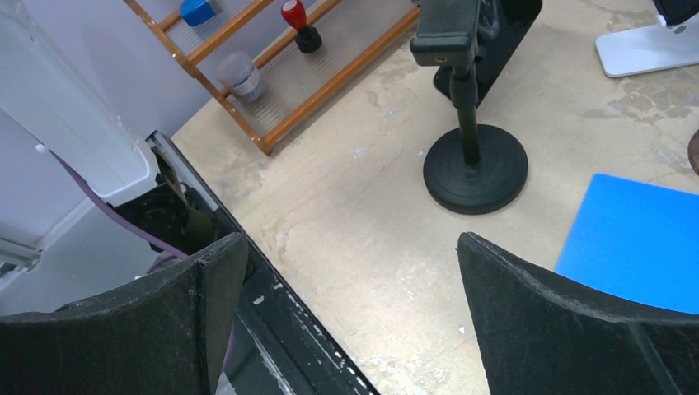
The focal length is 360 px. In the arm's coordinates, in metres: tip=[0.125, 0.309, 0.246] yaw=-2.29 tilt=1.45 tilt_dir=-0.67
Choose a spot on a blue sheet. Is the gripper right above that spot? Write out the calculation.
Blue sheet: at (630, 254)
Going straight down, the gripper lands at: (442, 339)
Error right in the image ≈ 0.174 m
Error up in the image ≈ 0.059 m
Image right, in the arm's axes = (cos(yaw), sin(yaw)) = (cos(-2.29), sin(-2.29)) = (-0.659, -0.752)
Image up, in the arm's axes = (-sin(yaw), cos(yaw)) = (0.752, -0.659)
Move = error right · image right + error up · image up = 0.174 · (-0.659, -0.752) + 0.059 · (0.752, -0.659) = (-0.070, -0.170) m
Target = tip + move = (0.125, 0.309) + (-0.070, -0.170) = (0.055, 0.139) m
Distance to move = √((-0.070)² + (-0.170)²) = 0.184 m
Lined up (within 0.02 m)? 0.184 ≥ 0.02, so no
